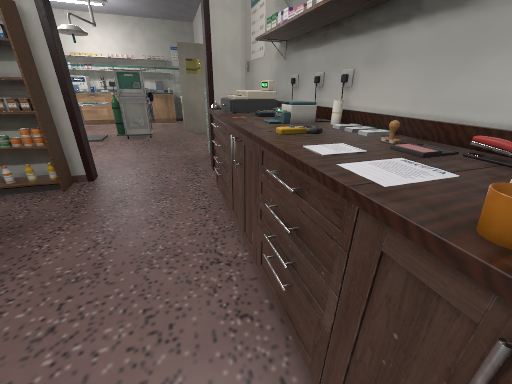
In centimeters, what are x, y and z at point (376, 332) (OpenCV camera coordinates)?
(24.6, 28.7, 47.6)

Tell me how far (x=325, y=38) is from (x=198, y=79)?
4.667 m

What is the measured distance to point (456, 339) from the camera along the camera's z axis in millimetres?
329

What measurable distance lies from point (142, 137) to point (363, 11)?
502.4 centimetres

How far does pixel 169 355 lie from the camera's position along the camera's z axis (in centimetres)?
97.3

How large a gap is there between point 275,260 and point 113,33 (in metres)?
8.027

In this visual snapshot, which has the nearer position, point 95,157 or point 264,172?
point 264,172

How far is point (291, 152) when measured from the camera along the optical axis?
0.664 m

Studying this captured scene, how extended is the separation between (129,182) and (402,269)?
2893 mm

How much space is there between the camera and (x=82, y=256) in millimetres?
1526

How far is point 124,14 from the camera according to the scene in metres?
6.118

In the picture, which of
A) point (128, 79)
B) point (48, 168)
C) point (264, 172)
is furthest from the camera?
point (128, 79)

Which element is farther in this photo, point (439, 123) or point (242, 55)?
point (242, 55)

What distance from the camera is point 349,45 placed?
1.186 m

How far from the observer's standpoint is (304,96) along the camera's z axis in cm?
163.7

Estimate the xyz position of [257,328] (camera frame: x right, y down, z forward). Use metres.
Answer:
(0.007, 0.638, 1.089)

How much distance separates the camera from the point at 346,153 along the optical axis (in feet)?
2.136

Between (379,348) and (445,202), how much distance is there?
0.320 meters

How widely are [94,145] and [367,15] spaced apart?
4.823m

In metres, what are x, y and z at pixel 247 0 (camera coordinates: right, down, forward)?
(-0.090, -2.018, 2.455)

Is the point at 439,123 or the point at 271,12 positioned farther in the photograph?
the point at 271,12

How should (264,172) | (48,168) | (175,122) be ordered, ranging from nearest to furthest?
1. (264,172)
2. (48,168)
3. (175,122)

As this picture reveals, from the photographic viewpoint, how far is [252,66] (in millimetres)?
2546
